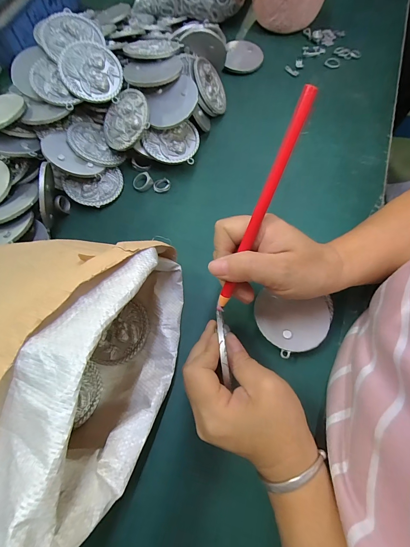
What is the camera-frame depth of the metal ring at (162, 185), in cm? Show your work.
Edges: (153, 185), (170, 185)
Physical span across the line of sight ≈ 2.4 cm
Span in the image = 170 − 153 = 17 px
Focal length ≈ 280 px
Distance from the camera = focal length × physical span / span in the image = 280 × 2.4 / 17 = 39.5 cm
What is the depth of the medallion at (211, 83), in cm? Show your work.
Edges: (202, 57), (215, 116)
Physical span across the line of sight ≈ 8.5 cm
Span in the image = √((215 − 202)² + (116 − 57)²) = 60 px
Distance from the camera = focal length × physical span / span in the image = 280 × 8.5 / 60 = 39.7 cm
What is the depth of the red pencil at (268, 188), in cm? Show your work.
Edges: (312, 84), (221, 308)
Physical span across the line of sight ≈ 17.9 cm
Span in the image = √((312 − 221)² + (308 − 84)²) = 242 px
Distance from the camera = focal length × physical span / span in the image = 280 × 17.9 / 242 = 20.7 cm
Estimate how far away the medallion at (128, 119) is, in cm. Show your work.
Edges: (126, 88), (126, 151)
Physical span across the line of sight ≈ 7.8 cm
Span in the image = 151 − 88 = 63 px
Distance from the camera = focal length × physical span / span in the image = 280 × 7.8 / 63 = 34.7 cm
